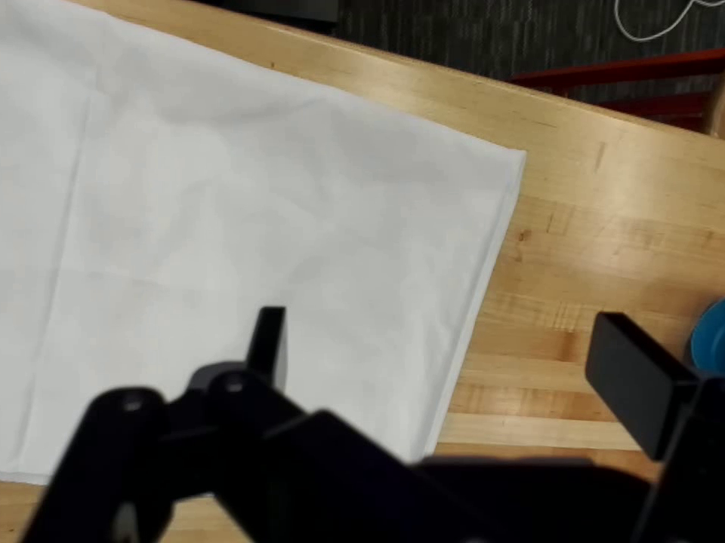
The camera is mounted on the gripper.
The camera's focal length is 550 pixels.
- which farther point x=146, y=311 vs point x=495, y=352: Point x=495, y=352
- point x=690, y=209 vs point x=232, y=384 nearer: Point x=232, y=384
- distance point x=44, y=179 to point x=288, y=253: 16 cm
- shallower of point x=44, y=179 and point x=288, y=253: Point x=44, y=179
